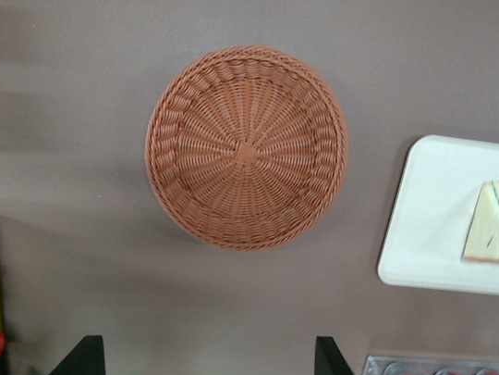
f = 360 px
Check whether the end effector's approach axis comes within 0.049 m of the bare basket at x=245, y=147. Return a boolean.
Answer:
False
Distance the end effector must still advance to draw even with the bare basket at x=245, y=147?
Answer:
I'd say 16 in.
